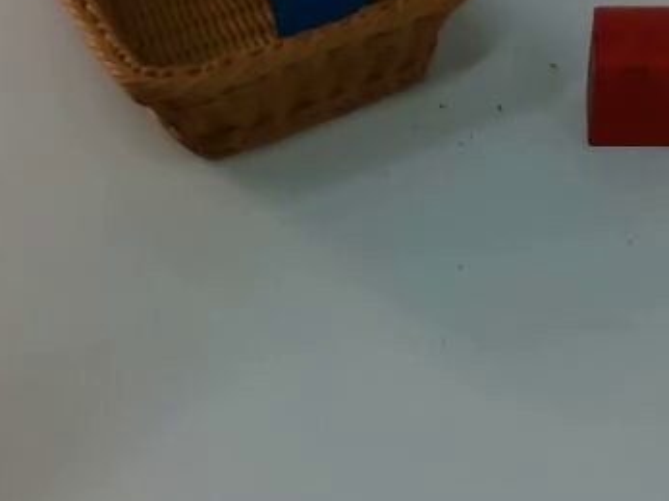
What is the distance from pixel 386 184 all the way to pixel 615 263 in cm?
12.2

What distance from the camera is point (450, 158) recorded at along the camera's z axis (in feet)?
1.95

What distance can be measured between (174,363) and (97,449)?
52 mm

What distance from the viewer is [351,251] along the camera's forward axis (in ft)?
1.82

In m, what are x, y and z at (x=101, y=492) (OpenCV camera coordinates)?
(-0.093, 0.097, 0.472)

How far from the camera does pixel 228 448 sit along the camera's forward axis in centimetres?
48.1

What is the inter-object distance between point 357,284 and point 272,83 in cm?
10.9

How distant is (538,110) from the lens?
0.62 meters

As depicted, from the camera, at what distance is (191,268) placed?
0.56 meters

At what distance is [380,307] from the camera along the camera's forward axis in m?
0.53

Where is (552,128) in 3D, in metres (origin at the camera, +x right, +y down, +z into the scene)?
(0.112, -0.063, 0.605)

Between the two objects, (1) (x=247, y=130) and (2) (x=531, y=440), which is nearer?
(2) (x=531, y=440)

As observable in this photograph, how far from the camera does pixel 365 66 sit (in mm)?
600

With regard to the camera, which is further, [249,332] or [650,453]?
[249,332]

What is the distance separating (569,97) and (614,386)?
195 mm

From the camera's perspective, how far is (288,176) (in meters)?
0.60

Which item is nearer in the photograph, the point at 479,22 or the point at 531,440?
the point at 531,440

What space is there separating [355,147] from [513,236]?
0.10m

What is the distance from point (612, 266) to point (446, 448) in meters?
0.13

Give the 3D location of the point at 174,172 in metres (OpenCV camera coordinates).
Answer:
(-0.080, -0.039, 0.606)

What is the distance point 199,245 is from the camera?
567mm

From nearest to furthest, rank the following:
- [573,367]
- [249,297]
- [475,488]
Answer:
[475,488] → [573,367] → [249,297]

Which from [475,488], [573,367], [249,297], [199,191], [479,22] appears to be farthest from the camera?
[479,22]
